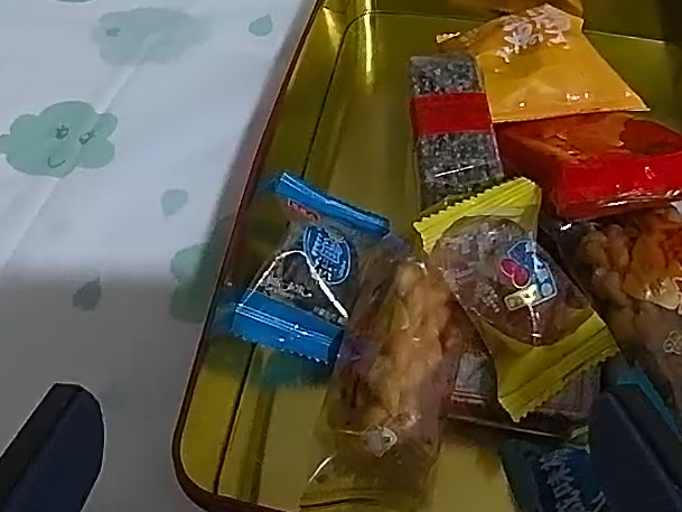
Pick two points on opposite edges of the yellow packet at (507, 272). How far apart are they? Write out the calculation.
Physical span ~ 6.0 cm
Edge pixels: (469, 197), (564, 385)
Span in pixels = sqrt((564 - 469)**2 + (385 - 197)**2) = 211 px
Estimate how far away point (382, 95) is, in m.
0.289
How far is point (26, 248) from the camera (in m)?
0.257
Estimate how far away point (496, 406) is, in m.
0.183
